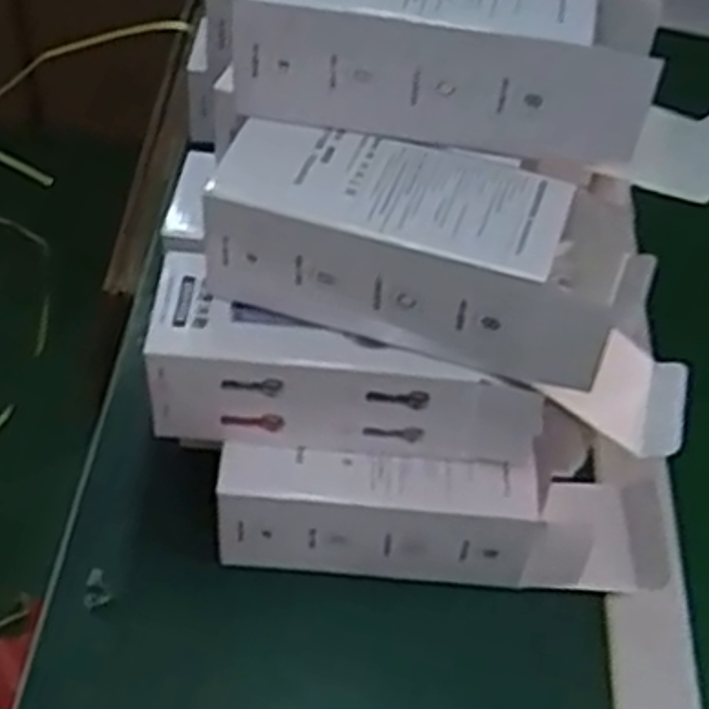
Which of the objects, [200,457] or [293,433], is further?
[200,457]

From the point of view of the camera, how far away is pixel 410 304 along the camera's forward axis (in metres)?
0.530

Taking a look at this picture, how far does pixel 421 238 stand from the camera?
1.643ft

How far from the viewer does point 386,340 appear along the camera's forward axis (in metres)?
0.552

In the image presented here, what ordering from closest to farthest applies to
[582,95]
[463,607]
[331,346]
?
[582,95]
[331,346]
[463,607]

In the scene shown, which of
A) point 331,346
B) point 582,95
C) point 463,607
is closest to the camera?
point 582,95

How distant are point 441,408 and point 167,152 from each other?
44.1cm

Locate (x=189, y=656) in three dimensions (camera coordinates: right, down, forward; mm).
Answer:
(-90, 163, 620)

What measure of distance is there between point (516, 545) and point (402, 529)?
0.188 feet

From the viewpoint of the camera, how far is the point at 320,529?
0.600 metres

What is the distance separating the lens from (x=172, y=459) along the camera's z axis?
0.683 m

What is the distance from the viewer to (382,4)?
50.6 cm

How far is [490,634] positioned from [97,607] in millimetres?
211

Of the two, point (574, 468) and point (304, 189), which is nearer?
point (304, 189)

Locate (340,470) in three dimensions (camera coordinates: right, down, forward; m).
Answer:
(-0.008, 0.061, 0.609)

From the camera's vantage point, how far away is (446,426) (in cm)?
57.8

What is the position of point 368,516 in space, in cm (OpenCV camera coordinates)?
(0.6, 8.2, 58.8)

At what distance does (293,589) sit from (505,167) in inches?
10.20

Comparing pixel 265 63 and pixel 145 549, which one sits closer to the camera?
pixel 265 63

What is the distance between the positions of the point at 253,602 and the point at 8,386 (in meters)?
1.202

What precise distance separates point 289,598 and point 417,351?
17.4 centimetres

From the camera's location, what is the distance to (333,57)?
0.522m

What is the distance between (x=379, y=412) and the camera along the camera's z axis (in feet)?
1.883
